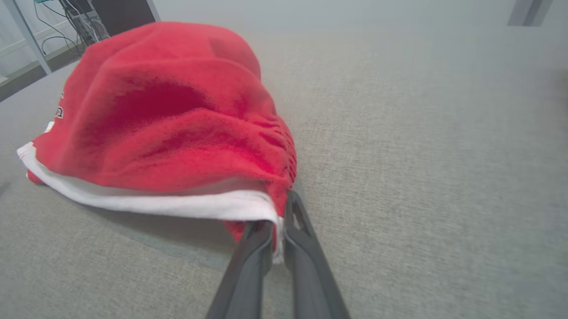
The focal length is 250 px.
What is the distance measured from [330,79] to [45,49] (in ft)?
9.470

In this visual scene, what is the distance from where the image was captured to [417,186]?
0.140 m

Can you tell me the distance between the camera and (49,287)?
0.470 feet

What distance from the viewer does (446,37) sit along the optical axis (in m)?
0.279

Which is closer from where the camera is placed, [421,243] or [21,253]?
[421,243]

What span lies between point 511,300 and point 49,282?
0.841ft

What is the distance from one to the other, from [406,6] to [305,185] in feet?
2.096

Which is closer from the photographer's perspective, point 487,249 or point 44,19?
point 487,249

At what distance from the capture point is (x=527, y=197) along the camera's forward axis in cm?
12.6

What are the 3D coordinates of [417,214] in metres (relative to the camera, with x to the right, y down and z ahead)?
(0.070, 0.029, 0.129)

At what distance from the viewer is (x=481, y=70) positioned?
215mm

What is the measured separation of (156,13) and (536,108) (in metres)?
1.000

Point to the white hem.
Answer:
[235,205]

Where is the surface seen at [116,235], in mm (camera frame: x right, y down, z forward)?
(-112, 51, 155)

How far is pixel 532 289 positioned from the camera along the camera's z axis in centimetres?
9.9

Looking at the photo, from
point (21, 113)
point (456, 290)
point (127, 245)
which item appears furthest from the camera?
point (21, 113)

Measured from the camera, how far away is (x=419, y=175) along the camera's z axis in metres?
0.145

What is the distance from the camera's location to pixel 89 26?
4.399ft
